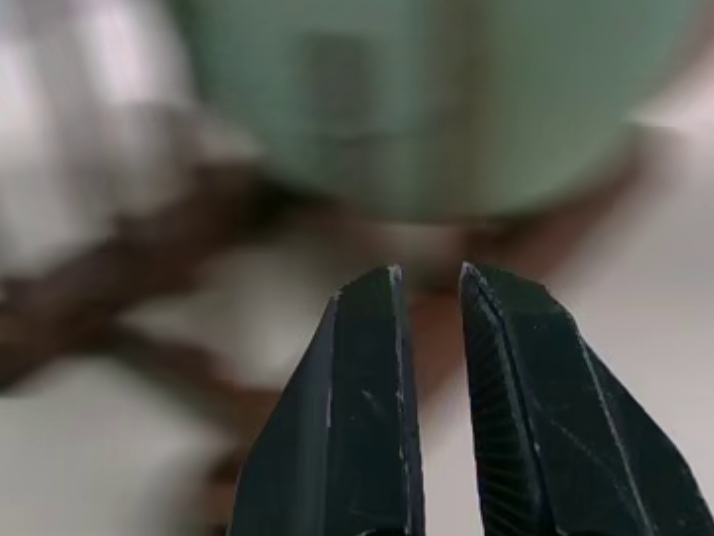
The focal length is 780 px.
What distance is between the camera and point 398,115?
209 mm

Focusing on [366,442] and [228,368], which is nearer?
[366,442]

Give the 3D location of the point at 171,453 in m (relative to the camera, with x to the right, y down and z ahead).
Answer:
(-0.045, 0.045, 0.191)

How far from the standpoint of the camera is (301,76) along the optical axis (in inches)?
8.79

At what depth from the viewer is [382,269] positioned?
0.309ft

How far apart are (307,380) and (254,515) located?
1.5cm

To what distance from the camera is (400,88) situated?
0.204m

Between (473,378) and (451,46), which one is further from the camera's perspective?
(451,46)

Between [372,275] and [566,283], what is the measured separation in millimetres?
159

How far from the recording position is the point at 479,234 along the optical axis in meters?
0.236

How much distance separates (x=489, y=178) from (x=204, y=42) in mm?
105

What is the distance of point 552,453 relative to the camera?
0.215 feet

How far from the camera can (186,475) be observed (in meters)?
0.186

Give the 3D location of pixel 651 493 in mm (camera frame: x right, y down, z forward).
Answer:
(24, 18, 65)

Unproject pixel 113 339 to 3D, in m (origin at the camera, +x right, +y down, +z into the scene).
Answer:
(-0.070, 0.020, 0.226)

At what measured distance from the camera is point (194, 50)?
0.250m

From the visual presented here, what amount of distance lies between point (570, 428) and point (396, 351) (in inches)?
0.71

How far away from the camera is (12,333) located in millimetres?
214

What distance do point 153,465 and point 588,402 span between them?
14.1cm

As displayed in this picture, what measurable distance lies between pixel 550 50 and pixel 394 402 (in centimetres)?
12.9

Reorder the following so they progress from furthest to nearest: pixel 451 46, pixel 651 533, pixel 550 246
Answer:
pixel 550 246 → pixel 451 46 → pixel 651 533

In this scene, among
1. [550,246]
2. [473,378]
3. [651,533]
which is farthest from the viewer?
[550,246]

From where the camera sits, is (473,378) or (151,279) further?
(151,279)
